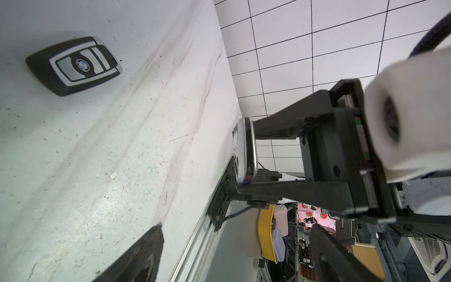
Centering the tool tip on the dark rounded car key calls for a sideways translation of 0.147 m left.
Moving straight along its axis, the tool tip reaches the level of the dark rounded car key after 0.101 m.
